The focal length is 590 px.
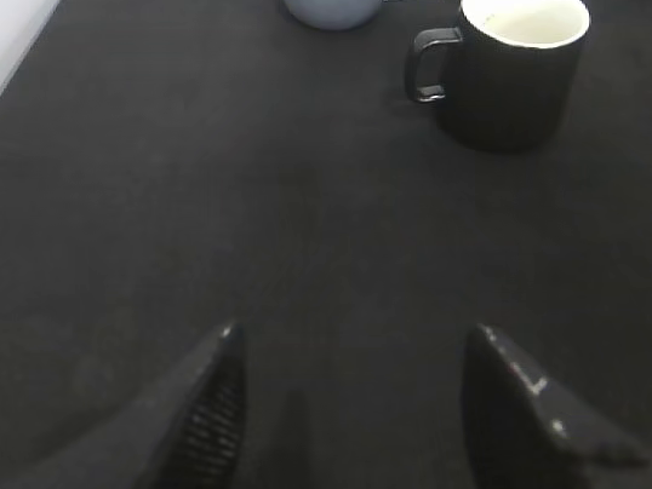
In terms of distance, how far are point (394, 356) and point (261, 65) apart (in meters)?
0.264

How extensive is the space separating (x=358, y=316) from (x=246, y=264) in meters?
0.072

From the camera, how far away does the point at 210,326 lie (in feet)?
1.057

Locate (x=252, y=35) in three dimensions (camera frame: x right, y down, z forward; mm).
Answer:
(-61, -174, 488)

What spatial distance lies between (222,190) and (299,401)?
0.489ft

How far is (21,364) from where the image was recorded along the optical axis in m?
0.309

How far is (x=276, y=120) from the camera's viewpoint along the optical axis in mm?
423

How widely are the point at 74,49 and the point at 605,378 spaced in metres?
0.441

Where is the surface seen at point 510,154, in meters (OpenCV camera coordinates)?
(0.127, -0.062, 0.405)

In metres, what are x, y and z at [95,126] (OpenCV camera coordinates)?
(-0.161, -0.083, 0.418)

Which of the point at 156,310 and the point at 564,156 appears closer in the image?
the point at 156,310

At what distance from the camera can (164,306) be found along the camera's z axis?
0.329m

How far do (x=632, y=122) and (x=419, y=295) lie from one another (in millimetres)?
225

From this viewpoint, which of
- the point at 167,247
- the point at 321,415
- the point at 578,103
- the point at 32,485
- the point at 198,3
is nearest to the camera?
the point at 32,485

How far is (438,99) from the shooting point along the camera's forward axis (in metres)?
0.418

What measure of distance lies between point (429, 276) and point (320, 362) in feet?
0.268

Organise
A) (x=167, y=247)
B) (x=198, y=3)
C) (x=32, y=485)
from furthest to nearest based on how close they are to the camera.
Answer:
(x=198, y=3)
(x=167, y=247)
(x=32, y=485)

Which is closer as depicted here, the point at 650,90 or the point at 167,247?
the point at 167,247

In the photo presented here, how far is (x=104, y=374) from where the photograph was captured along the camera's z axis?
1.003ft

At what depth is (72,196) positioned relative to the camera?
1.240 ft

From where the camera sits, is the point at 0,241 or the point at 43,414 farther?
the point at 0,241

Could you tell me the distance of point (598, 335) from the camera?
0.321 m

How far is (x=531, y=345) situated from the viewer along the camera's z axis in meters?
0.317
